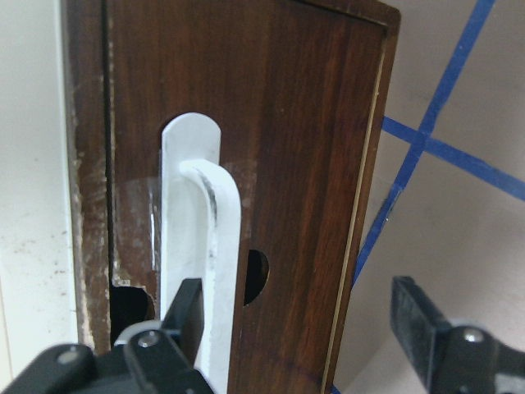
To line the gripper up with the handle, it needs to move 3.5 cm left.
As shown by the wrist cam, the gripper reaches the handle in aim by moving up.
